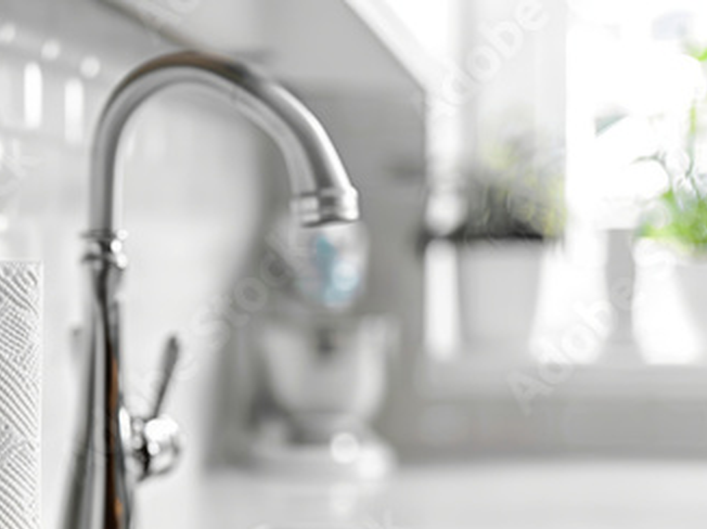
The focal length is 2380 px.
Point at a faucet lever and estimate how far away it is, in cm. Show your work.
Pixel: (165, 373)
Edge pixels: (150, 419), (176, 337)
Size in the image = √((176 - 150)² + (419 - 337)²) = 86 px
True size ≈ 7.1 cm
Distance from the camera = focal length · true size / size in the image = 2380 · 7.1 / 86 = 196.5 cm
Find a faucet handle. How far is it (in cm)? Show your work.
Pixel: (157, 426)
Edge pixels: (152, 475), (174, 334)
Size in the image = √((174 - 152)² + (475 - 334)²) = 143 px
True size ≈ 11.6 cm
Distance from the camera = focal length · true size / size in the image = 2380 · 11.6 / 143 = 193.1 cm
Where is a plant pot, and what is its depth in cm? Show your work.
Pixel: (497, 293)
Edge pixels: (493, 350), (504, 239)
Size in the image = √((504 - 493)² + (350 - 239)²) = 112 px
True size ≈ 14.2 cm
Distance from the camera = focal length · true size / size in the image = 2380 · 14.2 / 112 = 301.8 cm
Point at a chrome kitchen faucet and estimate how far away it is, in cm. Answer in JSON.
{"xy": [103, 391], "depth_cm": 190.9}
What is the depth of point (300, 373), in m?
2.78
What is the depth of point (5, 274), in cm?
155.5
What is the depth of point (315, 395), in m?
2.77
